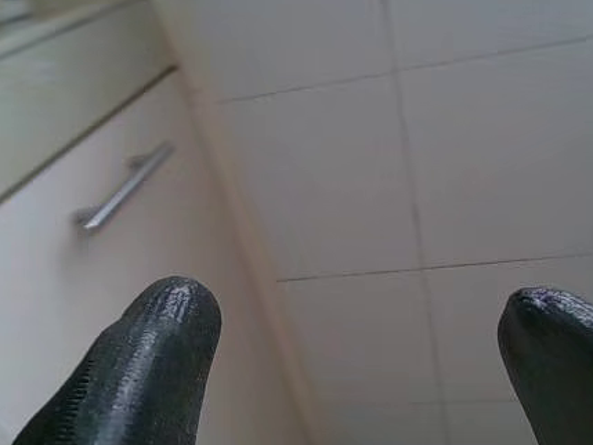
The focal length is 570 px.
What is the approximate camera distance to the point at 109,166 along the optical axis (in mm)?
440

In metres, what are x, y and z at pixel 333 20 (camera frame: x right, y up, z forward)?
(0.037, 0.197, 0.555)

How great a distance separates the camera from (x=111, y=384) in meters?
0.066

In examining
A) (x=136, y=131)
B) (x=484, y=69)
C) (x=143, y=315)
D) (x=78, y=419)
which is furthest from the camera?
(x=484, y=69)

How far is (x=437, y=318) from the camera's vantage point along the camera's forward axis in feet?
2.411

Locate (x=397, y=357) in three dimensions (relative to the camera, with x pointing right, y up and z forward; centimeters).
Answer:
(14.4, -19.3, 79.0)

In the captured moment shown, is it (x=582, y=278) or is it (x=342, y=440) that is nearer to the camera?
(x=582, y=278)

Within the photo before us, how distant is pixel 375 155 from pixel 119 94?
0.924ft

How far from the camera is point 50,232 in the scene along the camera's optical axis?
37.9 centimetres

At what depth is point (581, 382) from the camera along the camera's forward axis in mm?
71

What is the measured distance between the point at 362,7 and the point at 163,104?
0.209 metres

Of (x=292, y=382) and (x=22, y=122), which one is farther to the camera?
(x=292, y=382)

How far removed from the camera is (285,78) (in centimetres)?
59.9

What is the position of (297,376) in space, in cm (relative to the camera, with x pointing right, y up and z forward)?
(0.2, -21.2, 76.7)

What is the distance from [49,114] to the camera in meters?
0.384

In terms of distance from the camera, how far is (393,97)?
581 mm

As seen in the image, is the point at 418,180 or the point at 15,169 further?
the point at 418,180

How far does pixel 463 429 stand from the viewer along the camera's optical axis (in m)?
0.834

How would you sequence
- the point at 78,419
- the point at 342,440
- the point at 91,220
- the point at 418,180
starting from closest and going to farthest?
1. the point at 78,419
2. the point at 91,220
3. the point at 418,180
4. the point at 342,440

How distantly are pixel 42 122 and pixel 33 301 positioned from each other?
117mm

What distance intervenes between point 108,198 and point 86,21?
0.130m

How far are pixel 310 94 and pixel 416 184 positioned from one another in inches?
6.06

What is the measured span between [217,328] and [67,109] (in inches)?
13.55
